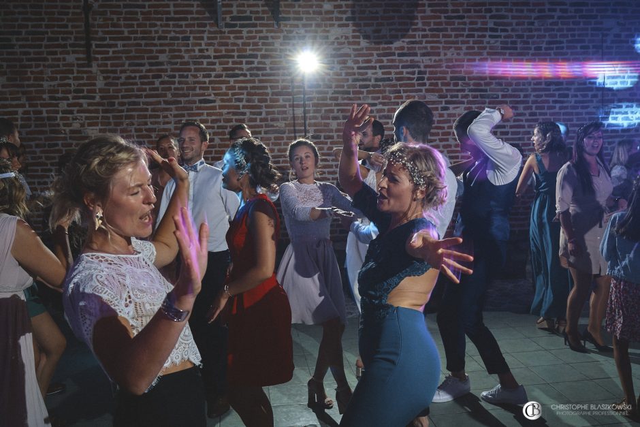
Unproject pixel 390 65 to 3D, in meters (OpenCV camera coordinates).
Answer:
(0.86, -1.81, 5.94)

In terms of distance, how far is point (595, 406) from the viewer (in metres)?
3.01

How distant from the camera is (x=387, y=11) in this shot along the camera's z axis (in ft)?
19.3

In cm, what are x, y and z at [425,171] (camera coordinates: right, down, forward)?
(44, -17, 205)

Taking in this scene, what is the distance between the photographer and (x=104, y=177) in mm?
1434

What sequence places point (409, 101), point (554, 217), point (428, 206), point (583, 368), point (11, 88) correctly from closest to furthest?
point (428, 206) → point (409, 101) → point (583, 368) → point (554, 217) → point (11, 88)

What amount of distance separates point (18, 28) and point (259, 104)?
2.82 metres

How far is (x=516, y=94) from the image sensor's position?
613 centimetres

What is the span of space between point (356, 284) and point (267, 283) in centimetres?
123

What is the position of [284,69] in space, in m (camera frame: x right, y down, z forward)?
(-0.43, -1.73, 5.84)

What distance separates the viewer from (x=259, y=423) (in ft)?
7.34

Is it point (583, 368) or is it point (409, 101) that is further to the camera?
point (583, 368)

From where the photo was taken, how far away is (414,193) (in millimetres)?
2051

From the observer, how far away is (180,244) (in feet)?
3.44

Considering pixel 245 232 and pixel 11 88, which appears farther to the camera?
pixel 11 88

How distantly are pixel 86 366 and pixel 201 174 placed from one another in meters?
1.74

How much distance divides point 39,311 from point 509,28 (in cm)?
583

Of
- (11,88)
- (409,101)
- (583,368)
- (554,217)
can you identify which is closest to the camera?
(409,101)

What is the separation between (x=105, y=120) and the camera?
18.8ft

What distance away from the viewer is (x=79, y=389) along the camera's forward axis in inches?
135

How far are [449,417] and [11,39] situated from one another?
5.93 m

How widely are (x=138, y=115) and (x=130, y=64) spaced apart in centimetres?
59

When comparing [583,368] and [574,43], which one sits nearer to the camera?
[583,368]
